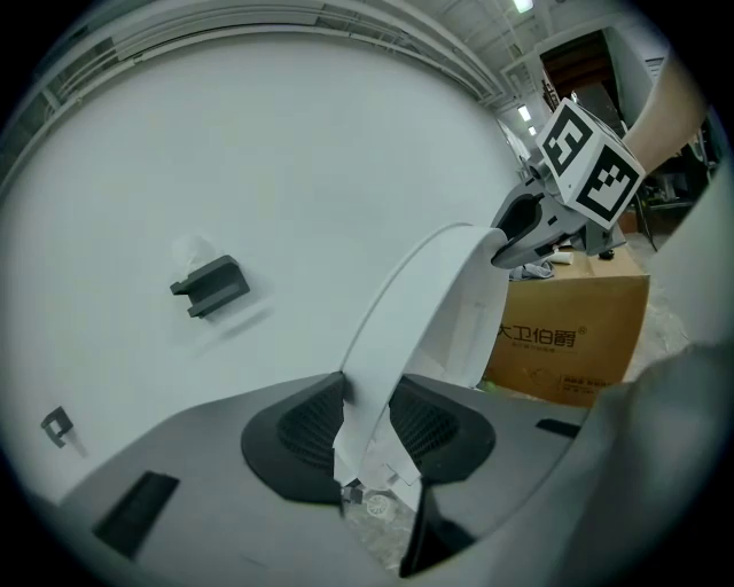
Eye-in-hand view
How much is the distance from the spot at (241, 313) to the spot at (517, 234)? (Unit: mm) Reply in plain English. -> The straight-line distance between the spot at (241, 313) and the spot at (517, 234) is 626mm.
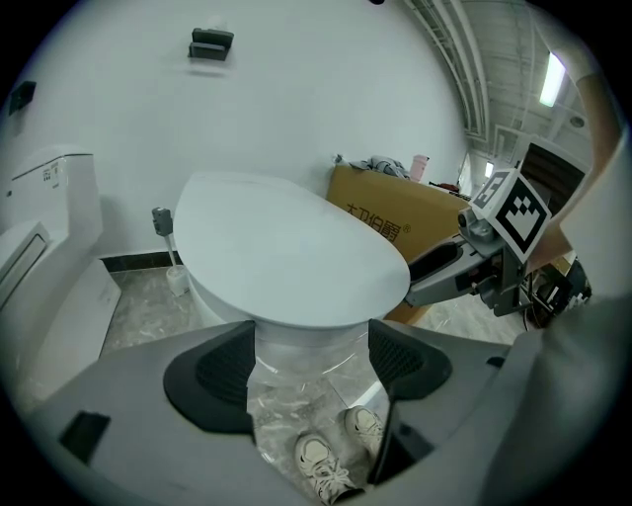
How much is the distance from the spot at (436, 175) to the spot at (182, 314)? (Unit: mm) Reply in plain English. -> The straight-line distance between the spot at (436, 175) and the spot at (182, 314) is 3138mm.
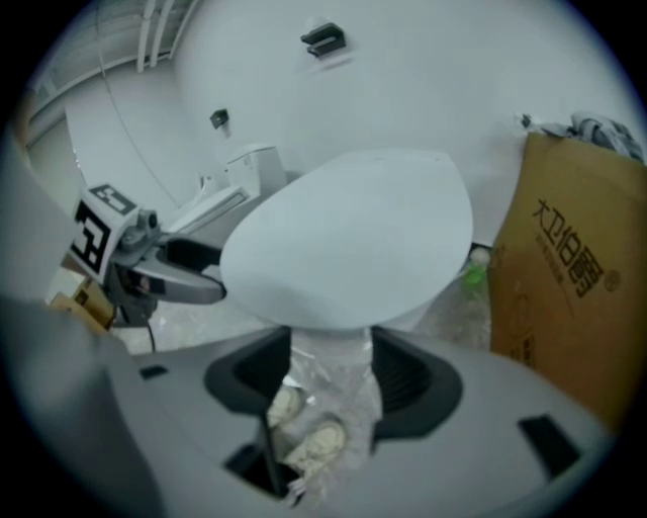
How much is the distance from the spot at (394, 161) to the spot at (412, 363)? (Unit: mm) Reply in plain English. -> The straight-line distance between the spot at (394, 161) and the spot at (412, 363) is 462mm.
